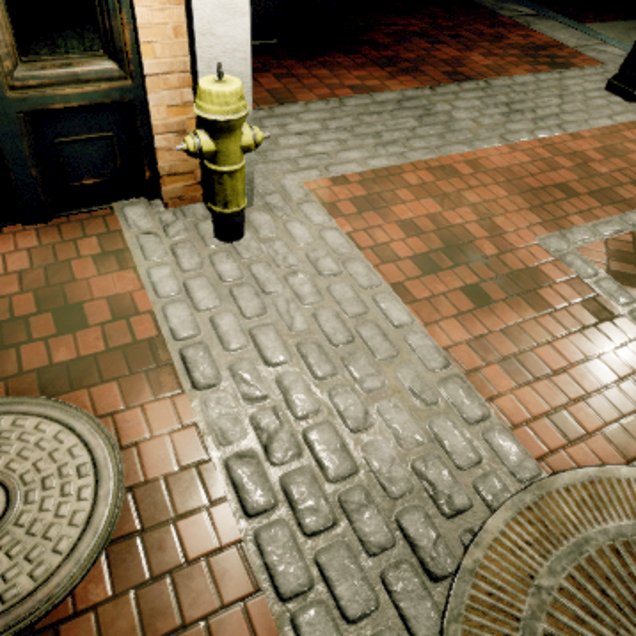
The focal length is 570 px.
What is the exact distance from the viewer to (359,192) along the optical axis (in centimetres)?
405

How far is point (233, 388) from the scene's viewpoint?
270 cm

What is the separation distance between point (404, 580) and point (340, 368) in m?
1.03

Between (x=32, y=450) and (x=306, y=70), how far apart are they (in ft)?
15.2

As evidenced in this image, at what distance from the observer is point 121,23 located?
3.06 metres

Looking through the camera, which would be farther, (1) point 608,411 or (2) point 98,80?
(2) point 98,80

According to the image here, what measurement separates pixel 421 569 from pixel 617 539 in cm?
81

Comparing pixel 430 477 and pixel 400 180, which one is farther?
pixel 400 180

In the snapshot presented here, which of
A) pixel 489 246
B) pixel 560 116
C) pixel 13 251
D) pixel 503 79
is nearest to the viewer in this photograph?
pixel 13 251

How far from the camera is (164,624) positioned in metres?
1.99

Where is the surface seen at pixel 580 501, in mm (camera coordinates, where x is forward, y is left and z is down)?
(2336, -1093, 760)

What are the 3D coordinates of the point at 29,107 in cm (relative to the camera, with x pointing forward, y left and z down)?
(311, 155, -114)

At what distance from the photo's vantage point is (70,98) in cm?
317

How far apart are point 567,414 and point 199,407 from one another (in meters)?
1.74

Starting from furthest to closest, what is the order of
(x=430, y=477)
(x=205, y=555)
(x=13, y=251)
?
(x=13, y=251), (x=430, y=477), (x=205, y=555)

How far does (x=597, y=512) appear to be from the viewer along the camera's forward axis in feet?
7.56

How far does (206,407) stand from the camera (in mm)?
2610

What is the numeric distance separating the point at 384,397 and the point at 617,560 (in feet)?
3.73

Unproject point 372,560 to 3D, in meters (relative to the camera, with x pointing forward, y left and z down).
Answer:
(2.14, -0.21, 0.90)

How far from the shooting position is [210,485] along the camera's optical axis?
2.36 meters

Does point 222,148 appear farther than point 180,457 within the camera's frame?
Yes

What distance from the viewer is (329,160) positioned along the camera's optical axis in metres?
4.32

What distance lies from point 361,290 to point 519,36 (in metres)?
5.63
